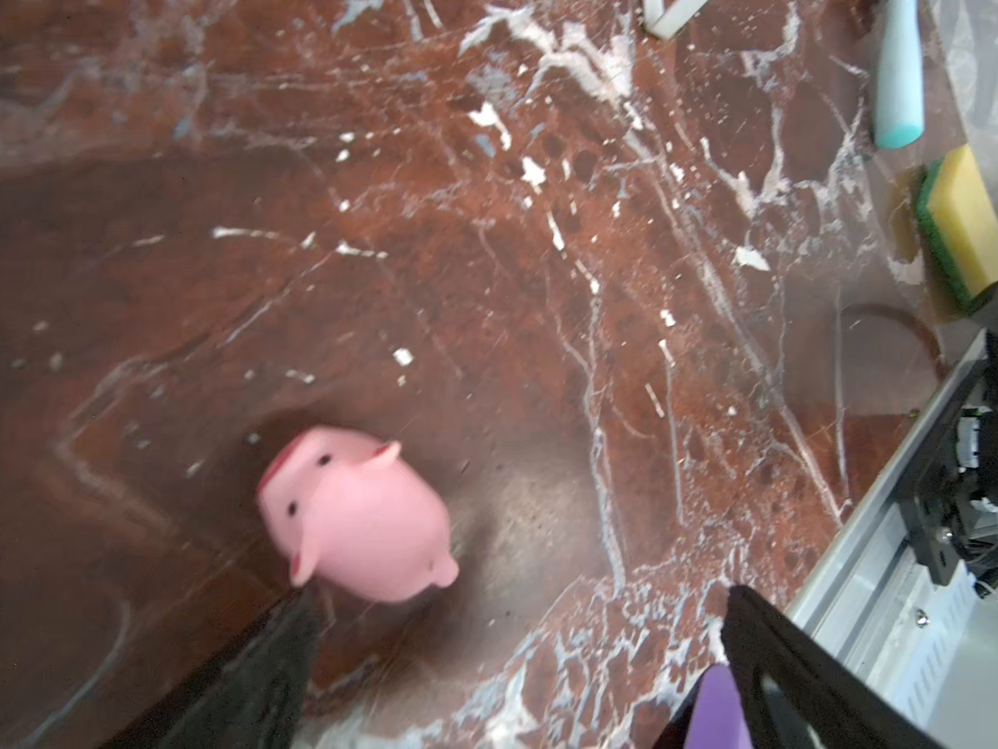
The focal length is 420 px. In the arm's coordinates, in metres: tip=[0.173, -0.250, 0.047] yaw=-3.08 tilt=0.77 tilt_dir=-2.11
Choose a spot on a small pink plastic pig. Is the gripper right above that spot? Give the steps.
Small pink plastic pig: at (357, 518)
Where the gripper would land: (451, 567)
Gap right in the picture ≈ -0.032 m
Gap up in the picture ≈ 0.021 m
Picture right, in the arm's axes = (cos(yaw), sin(yaw)) = (cos(-3.08), sin(-3.08)) = (-0.998, -0.062)
Picture up, in the arm's axes = (-sin(yaw), cos(yaw)) = (0.062, -0.998)
Move = gap right × picture right + gap up × picture up = -0.032 × (-0.998, -0.062) + 0.021 × (0.062, -0.998) = (0.033, -0.019) m
Target = tip + move = (0.173, -0.250) + (0.033, -0.019) = (0.206, -0.269) m
Distance to move = √(0.033² + (-0.019)²) = 0.038 m
Lined up (within 0.02 m)? 0.038 ≥ 0.02, so no
